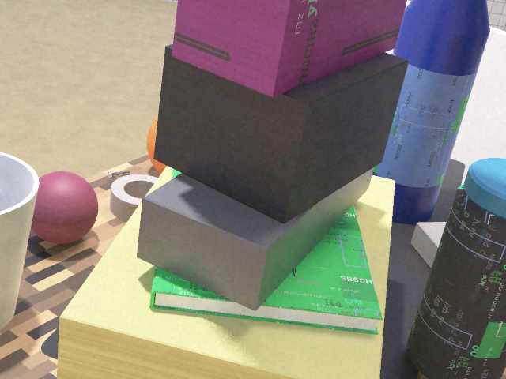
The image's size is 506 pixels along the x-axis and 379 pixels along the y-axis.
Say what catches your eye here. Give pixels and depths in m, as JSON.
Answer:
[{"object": "box", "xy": [277, 133], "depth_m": 0.387}]

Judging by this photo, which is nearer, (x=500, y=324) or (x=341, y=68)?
(x=341, y=68)

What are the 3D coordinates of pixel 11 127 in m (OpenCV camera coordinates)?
(-0.692, -0.178, 2.176)

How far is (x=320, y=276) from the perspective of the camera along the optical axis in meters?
0.44

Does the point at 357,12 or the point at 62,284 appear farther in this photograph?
the point at 62,284

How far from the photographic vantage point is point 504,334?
0.49 metres

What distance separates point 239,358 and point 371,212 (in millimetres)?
193

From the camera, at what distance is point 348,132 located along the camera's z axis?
1.394ft

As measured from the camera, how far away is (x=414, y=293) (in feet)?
2.03

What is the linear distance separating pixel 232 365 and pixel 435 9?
380 millimetres

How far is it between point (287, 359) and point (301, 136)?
114 mm

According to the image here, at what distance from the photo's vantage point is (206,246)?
39.8 centimetres

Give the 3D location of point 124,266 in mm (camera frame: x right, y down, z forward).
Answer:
(-74, 44, 436)

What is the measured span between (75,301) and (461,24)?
1.310ft

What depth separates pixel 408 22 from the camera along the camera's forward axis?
0.65 m

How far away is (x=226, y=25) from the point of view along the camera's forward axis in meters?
0.37

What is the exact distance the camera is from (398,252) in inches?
26.35

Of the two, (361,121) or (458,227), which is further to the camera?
(458,227)
